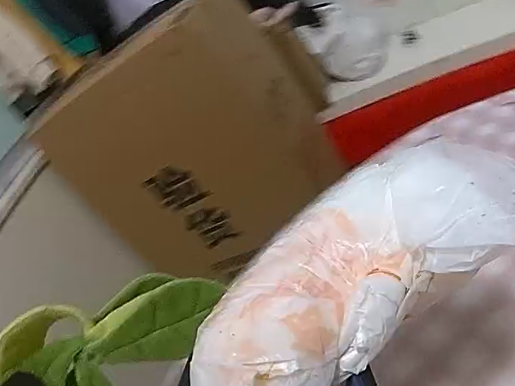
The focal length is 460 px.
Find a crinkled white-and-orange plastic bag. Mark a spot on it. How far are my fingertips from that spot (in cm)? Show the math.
Where the fingertips would meet: at (281, 374), depth ≈ 12.9 cm
Crinkled white-and-orange plastic bag: at (349, 305), depth ≈ 10.4 cm
Ahead = object depth - fingertip depth = 10.4 - 12.9 = -2.5 cm
Right of the fingertips ≈ 1.6 cm
Down from the fingertips ≈ -2.4 cm
Straight-line distance = √(ahead² + right² + down²) = √((-2.5)² + 1.6² + (-2.4)²) = 3.8 cm
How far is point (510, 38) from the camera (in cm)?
93.1
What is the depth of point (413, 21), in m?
1.23
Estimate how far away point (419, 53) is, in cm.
107.7
